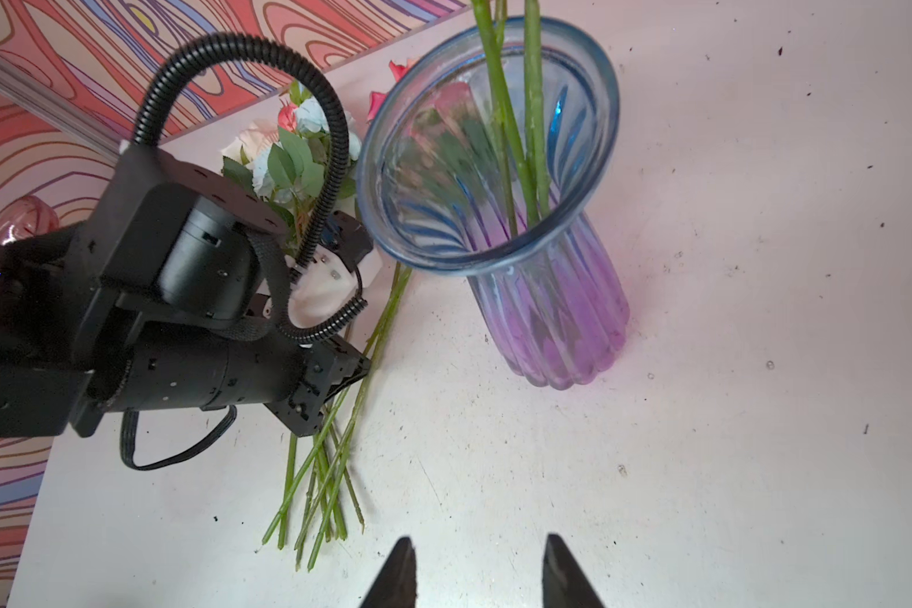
Query: Along the approach direction, how far must the gripper still advance to reach the stem located at [534, 60]?
Result: Roughly 104 mm
Query: can u tell if the purple vase located at [434, 205] is left or right of gripper
Result: Left
Query: The purple vase located at [434, 205] — how far ahead of the fingertips along the approach axis?
Result: Roughly 116 mm
Query: Please state the horizontal and vertical adjustment that aligns the gripper's axis with the stem located at [534, 60].
Result: Right: 25 mm / up: 108 mm
Query: how much up/down does the arm need to go, in the gripper's own frame, to face the purple vase located at [434, 205] straight on
Result: Up: 59 mm
